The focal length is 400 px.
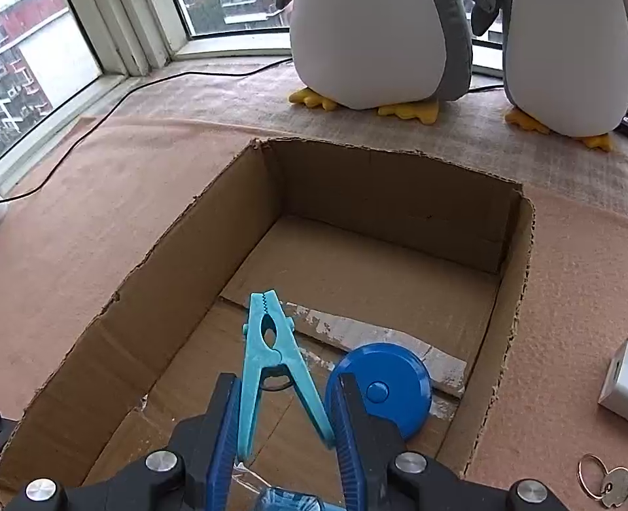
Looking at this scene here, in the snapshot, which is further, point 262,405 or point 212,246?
point 212,246

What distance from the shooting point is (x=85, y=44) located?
526 millimetres

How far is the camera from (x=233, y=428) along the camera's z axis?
0.096 m

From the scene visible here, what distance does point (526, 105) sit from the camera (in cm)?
30.1

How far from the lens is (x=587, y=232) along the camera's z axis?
231 millimetres

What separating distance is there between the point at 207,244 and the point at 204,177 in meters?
0.133

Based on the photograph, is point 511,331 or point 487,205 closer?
point 511,331

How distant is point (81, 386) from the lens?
170mm

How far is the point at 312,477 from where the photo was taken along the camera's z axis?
16.7 cm

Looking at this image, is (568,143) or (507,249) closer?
(507,249)

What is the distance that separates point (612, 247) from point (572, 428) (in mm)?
132

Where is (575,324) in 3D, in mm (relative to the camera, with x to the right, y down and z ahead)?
(150, 36, 193)

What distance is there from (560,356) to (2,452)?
0.287 metres

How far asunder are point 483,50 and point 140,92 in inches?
18.63

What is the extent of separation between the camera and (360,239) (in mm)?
254

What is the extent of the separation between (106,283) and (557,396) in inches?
12.11

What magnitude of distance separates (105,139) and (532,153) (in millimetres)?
474

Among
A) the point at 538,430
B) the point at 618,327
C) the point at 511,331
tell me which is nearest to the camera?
the point at 511,331

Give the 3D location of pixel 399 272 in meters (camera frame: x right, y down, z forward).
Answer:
(0.050, 0.010, 0.232)

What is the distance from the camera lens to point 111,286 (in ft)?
0.908

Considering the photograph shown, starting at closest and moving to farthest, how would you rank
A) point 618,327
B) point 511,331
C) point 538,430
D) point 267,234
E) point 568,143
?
point 511,331
point 538,430
point 618,327
point 267,234
point 568,143

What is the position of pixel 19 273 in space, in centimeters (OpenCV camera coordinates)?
(-28.2, 1.3, 31.4)

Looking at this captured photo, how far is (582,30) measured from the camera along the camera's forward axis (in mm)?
223
